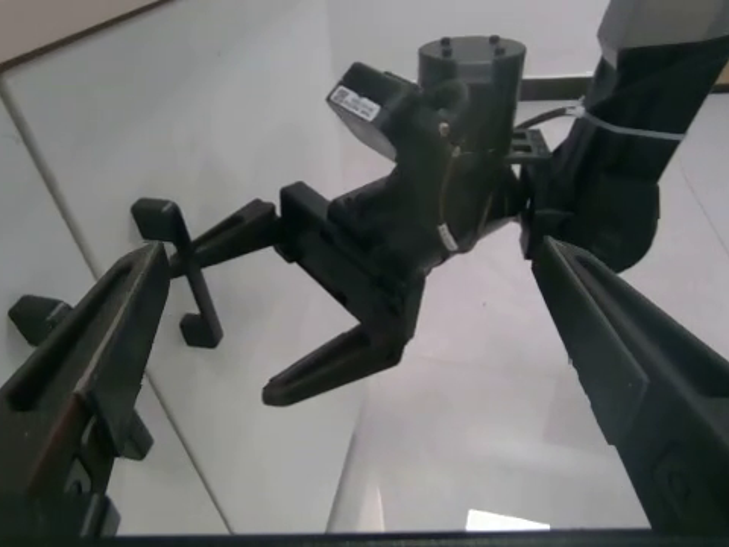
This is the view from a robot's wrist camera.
The distance from the camera to point (41, 274) is 7.8 in.
distance from point (281, 145) to point (41, 274) is roughly 11.1 in
Point (620, 362) and point (99, 339) sit about 3.8 in from each other.
Between point (281, 145) and point (192, 252), the one closer to the camera is point (192, 252).
Point (538, 192) is at a depth of 11.8 in.
